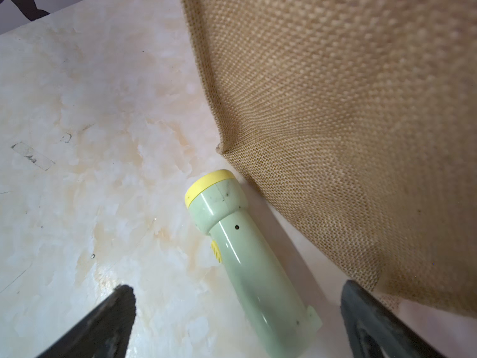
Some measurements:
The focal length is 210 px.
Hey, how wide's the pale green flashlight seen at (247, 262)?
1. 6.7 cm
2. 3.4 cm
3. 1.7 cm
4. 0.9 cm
2. 3.4 cm
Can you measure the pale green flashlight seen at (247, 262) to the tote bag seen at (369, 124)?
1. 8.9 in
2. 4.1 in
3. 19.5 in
2. 4.1 in
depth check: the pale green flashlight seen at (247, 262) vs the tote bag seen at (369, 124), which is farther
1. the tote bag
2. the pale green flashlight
2. the pale green flashlight
